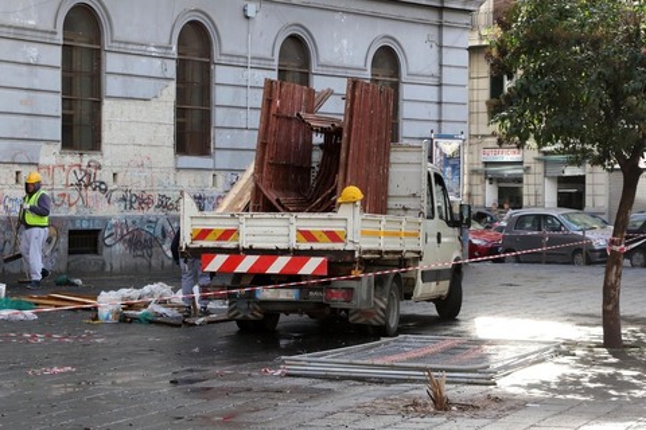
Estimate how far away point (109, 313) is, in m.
17.81
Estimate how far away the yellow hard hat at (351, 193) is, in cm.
1540.6
